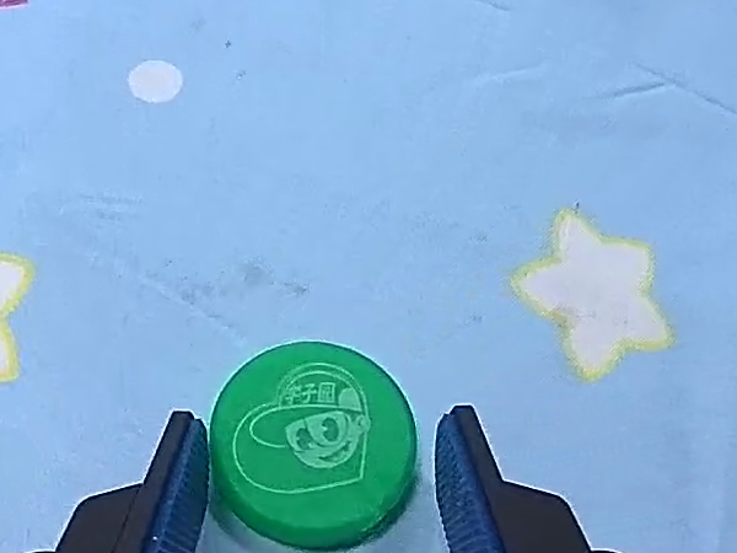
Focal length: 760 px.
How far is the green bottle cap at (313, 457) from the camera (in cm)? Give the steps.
Real span ~ 3.7 cm
Opposite edges: (313, 342), (313, 551)
Apparent span = 551 - 342 = 209 px
Depth = focal length * real span / apparent span = 760 * 3.7 / 209 = 13.5 cm
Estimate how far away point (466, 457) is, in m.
0.107
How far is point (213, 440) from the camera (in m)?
0.127
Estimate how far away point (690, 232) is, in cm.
16.8
